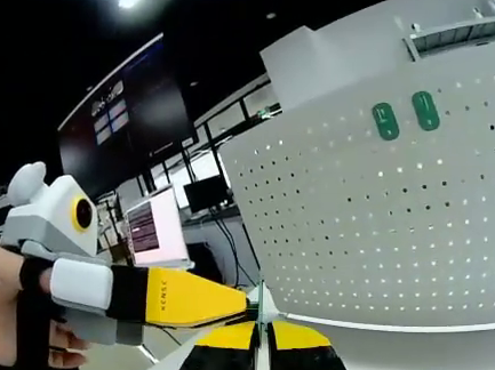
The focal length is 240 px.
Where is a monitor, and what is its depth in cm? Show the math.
Location: (206, 193)
Opposite edges: (203, 179), (211, 206)
Apparent size = √((211 - 203)² + (206 - 179)²) = 28 px
Real size ≈ 35.8 cm
Depth = focal length · real size / apparent size = 240 · 35.8 / 28 = 306.9 cm
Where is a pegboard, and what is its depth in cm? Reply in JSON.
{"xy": [434, 239], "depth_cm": 24.2}
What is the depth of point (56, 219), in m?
0.11
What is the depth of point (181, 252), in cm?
67.0
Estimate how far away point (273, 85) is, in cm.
283.9
